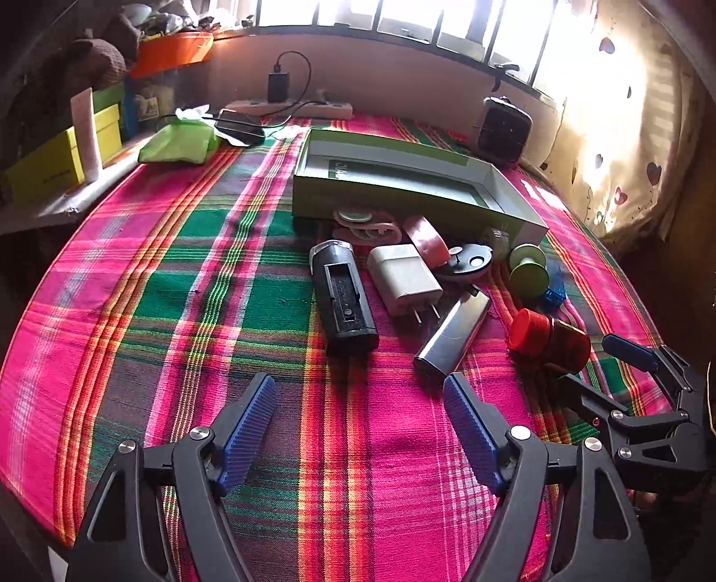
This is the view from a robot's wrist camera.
(1) What's the z-distance of pixel (462, 477) from the camera? (in inches)
Solution: Roughly 4.1 in.
(2) What's the z-distance of pixel (283, 112) from the camera? (in inches)
Solution: Roughly 16.6 in.
(3) What's the z-distance of pixel (161, 253) from the camera? (in inches)
Solution: Roughly 6.4 in.
(4) What's the z-distance of pixel (192, 216) from the camera? (in inches)
Solution: Roughly 7.6 in.
(5) What's the z-distance of pixel (507, 306) from the camera? (in inches)
Solution: Roughly 7.3 in.
